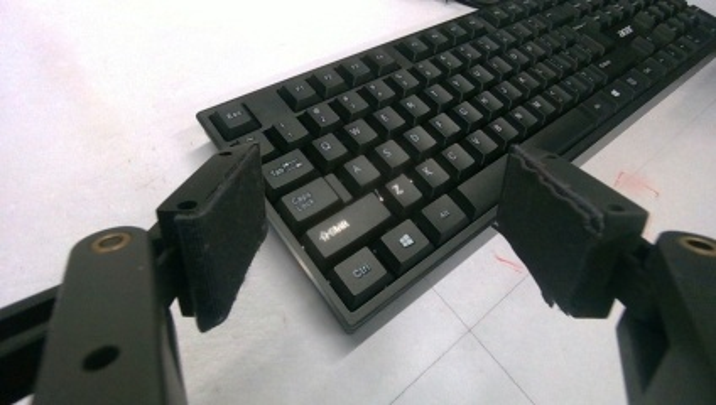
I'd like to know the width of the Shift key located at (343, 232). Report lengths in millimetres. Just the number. 16
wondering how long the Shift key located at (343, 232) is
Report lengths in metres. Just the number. 0.04
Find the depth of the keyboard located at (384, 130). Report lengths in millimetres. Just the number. 187
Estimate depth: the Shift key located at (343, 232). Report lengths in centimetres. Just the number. 15
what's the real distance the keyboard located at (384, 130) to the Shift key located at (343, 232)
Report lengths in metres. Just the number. 0.06
